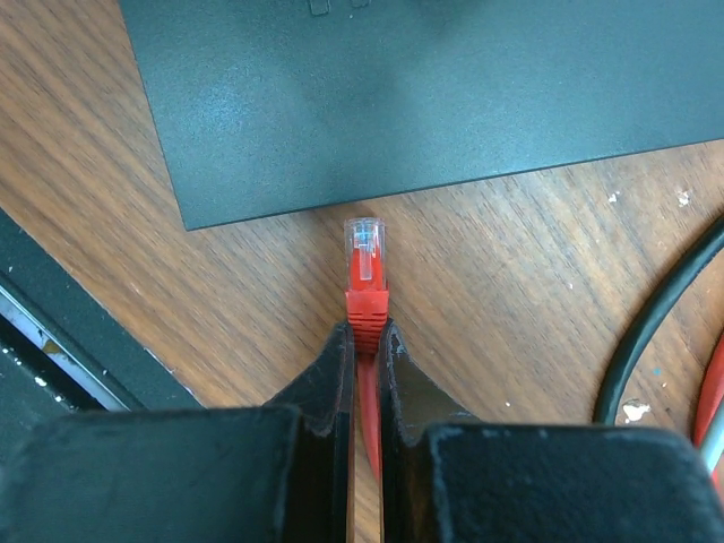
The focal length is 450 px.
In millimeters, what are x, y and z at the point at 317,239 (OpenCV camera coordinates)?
(-17, -13, 144)

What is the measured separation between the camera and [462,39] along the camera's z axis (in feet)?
0.34

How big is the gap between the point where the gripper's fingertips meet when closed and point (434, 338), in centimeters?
2.4

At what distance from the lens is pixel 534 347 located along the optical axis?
154mm

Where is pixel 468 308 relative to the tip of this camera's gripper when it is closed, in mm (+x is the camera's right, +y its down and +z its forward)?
(34, -8, 1)

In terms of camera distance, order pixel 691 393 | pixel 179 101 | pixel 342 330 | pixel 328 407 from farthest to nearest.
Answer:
pixel 691 393 → pixel 342 330 → pixel 179 101 → pixel 328 407

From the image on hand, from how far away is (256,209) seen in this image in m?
0.12

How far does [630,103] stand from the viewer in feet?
0.35

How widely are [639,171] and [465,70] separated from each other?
6.9 cm

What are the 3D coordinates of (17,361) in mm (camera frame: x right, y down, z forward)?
(-127, 30, 158)

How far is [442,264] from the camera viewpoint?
14.6cm

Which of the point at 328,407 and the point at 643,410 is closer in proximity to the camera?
the point at 328,407

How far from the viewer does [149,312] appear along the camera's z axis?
153 mm

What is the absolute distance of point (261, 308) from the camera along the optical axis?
5.97 inches

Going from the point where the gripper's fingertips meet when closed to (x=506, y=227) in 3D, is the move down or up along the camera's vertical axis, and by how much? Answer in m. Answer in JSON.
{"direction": "up", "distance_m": 0.034}

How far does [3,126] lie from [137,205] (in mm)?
45

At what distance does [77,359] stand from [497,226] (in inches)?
6.65

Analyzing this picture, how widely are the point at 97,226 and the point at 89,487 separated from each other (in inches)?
5.40

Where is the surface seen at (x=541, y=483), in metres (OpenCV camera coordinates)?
(0.012, 0.014, 0.031)

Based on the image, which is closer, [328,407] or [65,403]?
[328,407]

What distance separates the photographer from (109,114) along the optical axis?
13.4 centimetres

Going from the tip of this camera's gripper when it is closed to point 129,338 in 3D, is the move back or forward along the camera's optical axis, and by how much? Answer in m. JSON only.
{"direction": "forward", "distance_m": 0.025}

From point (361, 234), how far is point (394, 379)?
4.5cm

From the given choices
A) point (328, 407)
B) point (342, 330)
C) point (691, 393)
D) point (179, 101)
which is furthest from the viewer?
point (691, 393)

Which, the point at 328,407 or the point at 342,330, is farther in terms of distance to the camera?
the point at 342,330

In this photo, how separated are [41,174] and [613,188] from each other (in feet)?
0.59

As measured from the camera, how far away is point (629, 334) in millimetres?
149
